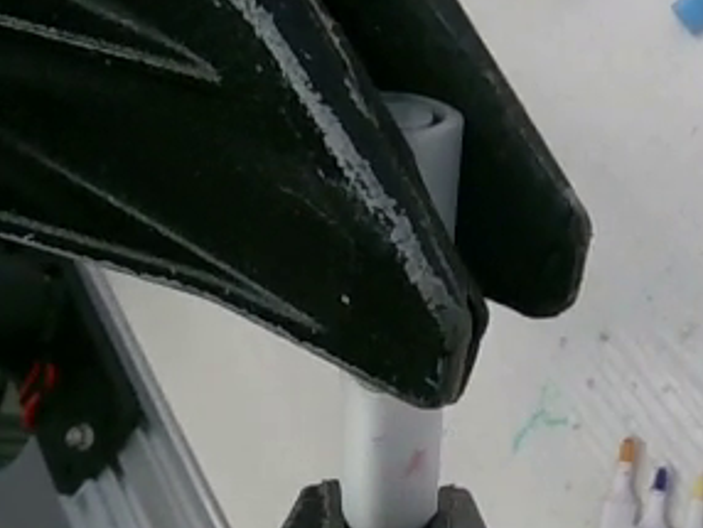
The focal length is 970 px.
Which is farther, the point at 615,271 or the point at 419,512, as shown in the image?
the point at 615,271

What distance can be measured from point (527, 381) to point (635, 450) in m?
0.05

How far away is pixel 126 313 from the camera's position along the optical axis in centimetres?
50.7

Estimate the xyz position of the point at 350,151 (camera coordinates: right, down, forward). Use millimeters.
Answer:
(0, -9, 83)

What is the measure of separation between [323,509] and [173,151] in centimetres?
5.2

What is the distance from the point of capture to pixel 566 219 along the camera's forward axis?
97mm

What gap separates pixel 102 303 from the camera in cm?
51.1

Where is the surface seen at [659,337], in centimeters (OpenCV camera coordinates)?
(10.1, 2.4, 31.1)

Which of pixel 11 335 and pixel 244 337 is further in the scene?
pixel 11 335

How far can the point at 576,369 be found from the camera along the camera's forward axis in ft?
1.08

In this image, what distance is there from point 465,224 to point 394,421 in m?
0.03

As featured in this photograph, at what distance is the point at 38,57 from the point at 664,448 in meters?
0.25

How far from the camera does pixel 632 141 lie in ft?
1.08

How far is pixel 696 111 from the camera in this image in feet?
1.04

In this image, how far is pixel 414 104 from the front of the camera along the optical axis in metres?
0.10

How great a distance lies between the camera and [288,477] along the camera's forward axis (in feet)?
1.36

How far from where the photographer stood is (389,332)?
0.292 feet

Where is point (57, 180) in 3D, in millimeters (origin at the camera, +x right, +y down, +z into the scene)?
(-32, -9, 108)

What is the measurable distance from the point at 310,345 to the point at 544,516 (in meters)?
0.26

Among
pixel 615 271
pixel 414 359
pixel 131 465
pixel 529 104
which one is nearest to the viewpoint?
pixel 414 359

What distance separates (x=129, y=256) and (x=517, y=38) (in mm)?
291

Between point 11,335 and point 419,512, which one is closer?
point 419,512

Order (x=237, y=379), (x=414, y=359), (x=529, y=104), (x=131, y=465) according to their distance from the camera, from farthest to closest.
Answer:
(x=131, y=465), (x=237, y=379), (x=529, y=104), (x=414, y=359)
